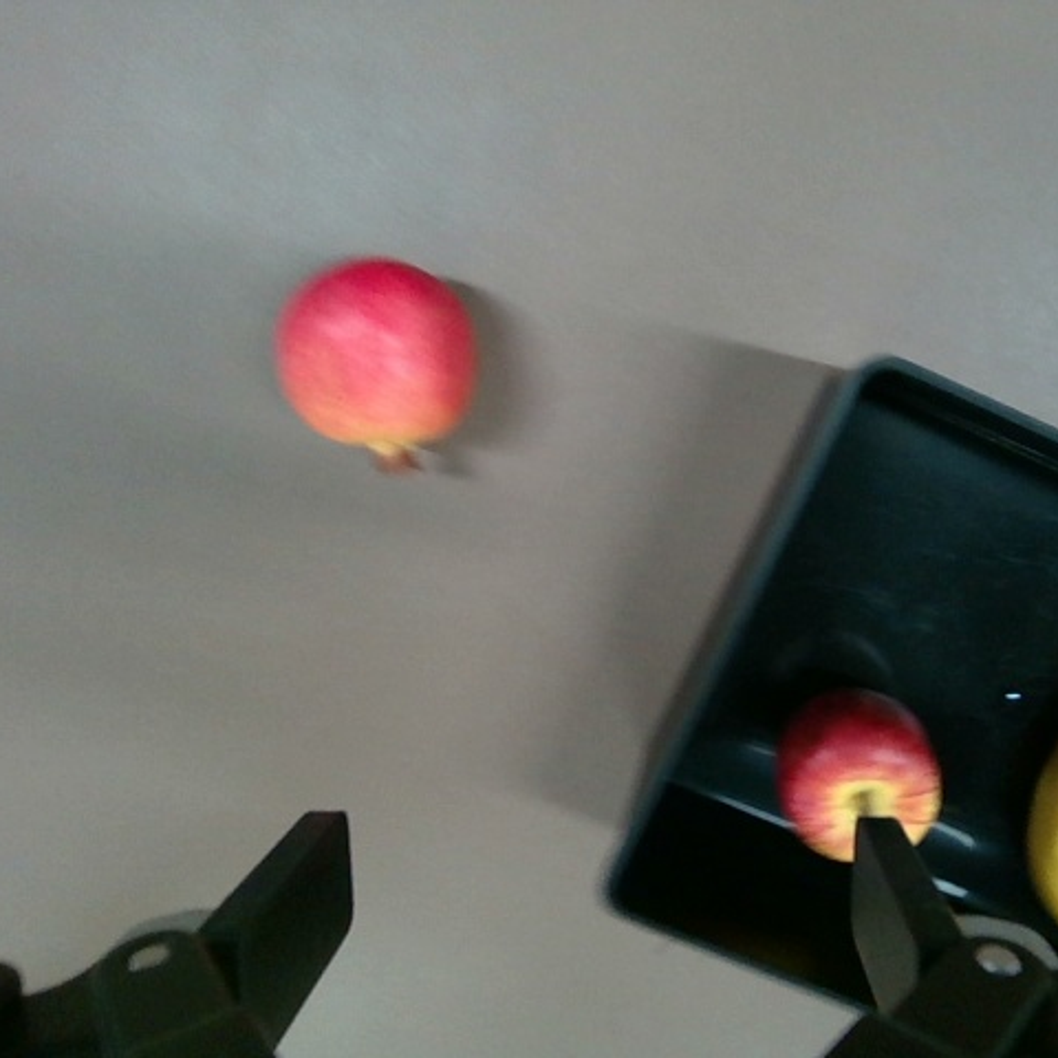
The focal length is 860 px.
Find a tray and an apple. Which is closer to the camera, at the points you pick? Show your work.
Tray: at (959, 560), depth ≈ 39.7 cm
Apple: at (856, 759), depth ≈ 35.5 cm
Compare the depths: 35.5 < 39.7
Answer: apple
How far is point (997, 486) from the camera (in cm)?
38.7
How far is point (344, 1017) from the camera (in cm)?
49.2
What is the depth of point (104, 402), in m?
0.40
